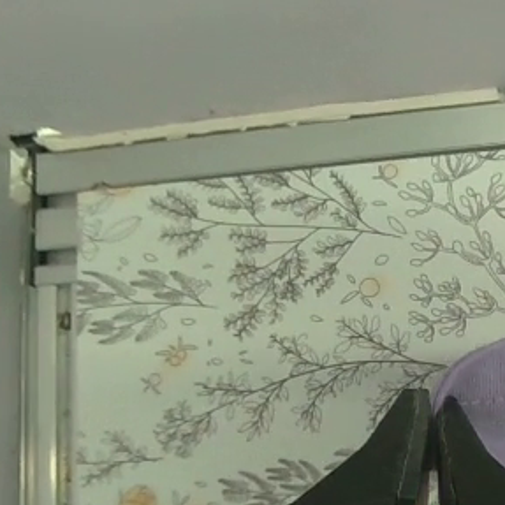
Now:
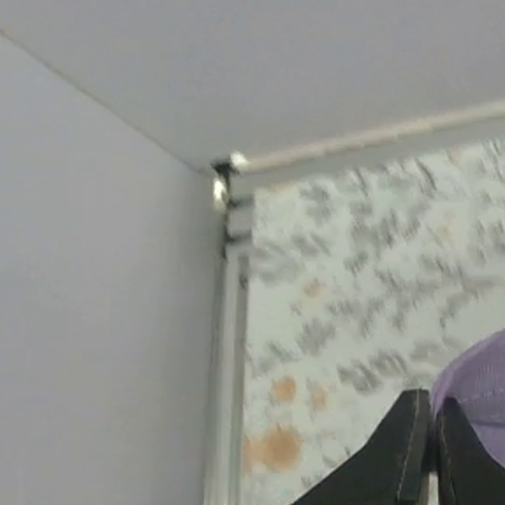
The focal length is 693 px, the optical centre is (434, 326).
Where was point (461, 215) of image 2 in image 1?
[399, 262]
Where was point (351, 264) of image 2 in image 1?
[234, 323]
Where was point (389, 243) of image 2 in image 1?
[292, 295]
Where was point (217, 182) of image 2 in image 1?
[14, 157]
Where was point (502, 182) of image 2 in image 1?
[458, 218]
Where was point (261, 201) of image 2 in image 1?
[89, 209]
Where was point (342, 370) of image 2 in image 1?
[226, 482]
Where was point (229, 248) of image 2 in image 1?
[40, 272]
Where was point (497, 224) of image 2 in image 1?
[451, 281]
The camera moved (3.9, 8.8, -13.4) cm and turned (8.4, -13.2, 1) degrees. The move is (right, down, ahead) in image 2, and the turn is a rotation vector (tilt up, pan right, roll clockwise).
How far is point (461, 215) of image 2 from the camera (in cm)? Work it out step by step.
Match in image 1: (399, 262)
Lens distortion: small
With the camera's turn undone = (399, 262) rotated by (-8.4, 13.2, -1) degrees = (560, 363)
Disparity in y = 363 - 215 = 148 px
Pixels from centre = 363 - 326 = 37 px
Depth = (focal length × move down - pixels from centre × move ahead) / disparity = (693 × 8.8 - 37 × (-13.4)) / 148 = (6098.4 - (-495.8)) / 148 = 6594.2 / 148 = 44.6 cm
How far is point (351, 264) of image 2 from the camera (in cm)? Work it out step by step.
Match in image 1: (234, 323)
Lens distortion: small
With the camera's turn undone = (234, 323) rotated by (-8.4, 13.2, -1) degrees = (399, 426)
Disparity in y = 426 - 264 = 162 px
Pixels from centre = 426 - 326 = 100 px
Depth = (focal length × move down - pixels from centre × move ahead) / disparity = (693 × 8.8 - 100 × (-13.4)) / 162 = (6098.4 - (-1340)) / 162 = 7438.4 / 162 = 45.9 cm
